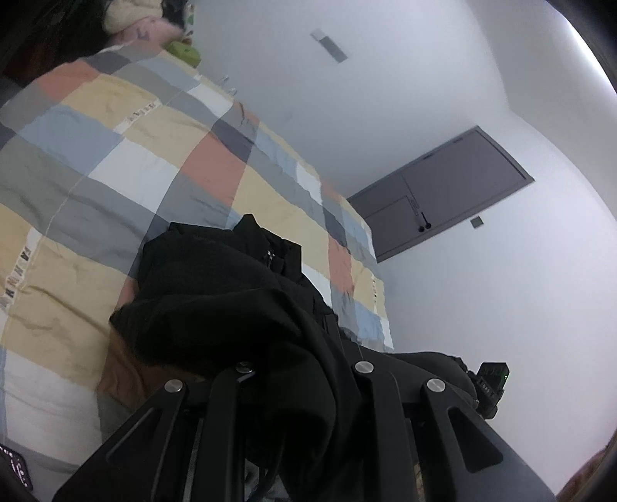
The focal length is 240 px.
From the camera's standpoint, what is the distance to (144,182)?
43.7 centimetres

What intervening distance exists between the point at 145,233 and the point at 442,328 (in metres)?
1.725

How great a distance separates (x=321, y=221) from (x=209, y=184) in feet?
1.877

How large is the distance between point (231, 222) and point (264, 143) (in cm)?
53.8

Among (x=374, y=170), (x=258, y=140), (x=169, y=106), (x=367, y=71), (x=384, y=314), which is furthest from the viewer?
(x=374, y=170)

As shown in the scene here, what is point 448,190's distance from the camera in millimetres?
1780

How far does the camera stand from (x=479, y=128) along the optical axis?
1702 mm

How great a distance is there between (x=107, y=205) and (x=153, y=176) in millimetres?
151

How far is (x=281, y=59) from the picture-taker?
4.531ft

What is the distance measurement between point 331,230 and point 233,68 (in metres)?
1.614

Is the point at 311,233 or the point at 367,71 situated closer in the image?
the point at 311,233

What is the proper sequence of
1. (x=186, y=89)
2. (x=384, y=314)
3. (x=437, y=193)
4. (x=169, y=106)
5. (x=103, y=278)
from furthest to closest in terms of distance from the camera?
(x=437, y=193) > (x=384, y=314) > (x=186, y=89) > (x=169, y=106) > (x=103, y=278)

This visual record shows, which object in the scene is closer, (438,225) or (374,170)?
(438,225)

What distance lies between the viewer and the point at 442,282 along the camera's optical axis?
155.6 cm

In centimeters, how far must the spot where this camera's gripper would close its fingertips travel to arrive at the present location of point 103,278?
39.5

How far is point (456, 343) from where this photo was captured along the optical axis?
4.285 feet

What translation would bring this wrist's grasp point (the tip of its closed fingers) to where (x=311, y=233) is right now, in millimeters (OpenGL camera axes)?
(26, 142, -810)

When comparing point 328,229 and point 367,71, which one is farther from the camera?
point 367,71

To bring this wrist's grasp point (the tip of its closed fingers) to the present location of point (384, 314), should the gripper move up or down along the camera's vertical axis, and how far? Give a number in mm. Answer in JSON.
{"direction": "down", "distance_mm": 255}

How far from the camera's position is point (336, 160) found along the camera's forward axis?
2.230 meters

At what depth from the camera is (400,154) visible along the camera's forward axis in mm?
2134

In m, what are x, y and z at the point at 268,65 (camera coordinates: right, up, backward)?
(-0.284, 1.563, -1.424)

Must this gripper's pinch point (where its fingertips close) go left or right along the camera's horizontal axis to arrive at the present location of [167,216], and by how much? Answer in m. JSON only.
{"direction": "left", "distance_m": 0.307}

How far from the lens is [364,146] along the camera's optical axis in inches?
82.14

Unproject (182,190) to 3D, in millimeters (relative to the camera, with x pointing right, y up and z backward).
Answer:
(-306, 178, -528)

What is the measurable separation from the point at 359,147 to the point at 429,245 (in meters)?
1.150

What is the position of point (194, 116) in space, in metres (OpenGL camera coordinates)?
(-0.382, 0.506, -0.657)
